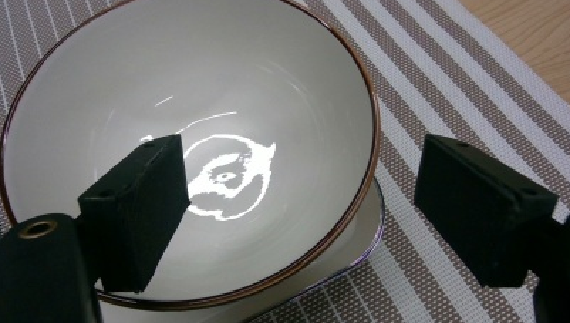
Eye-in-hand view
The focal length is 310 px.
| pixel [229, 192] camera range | 15.7cm |
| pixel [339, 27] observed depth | 20.6cm |
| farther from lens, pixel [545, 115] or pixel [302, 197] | pixel [545, 115] |
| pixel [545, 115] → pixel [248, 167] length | 17.1cm |
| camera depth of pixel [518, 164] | 16.4cm |
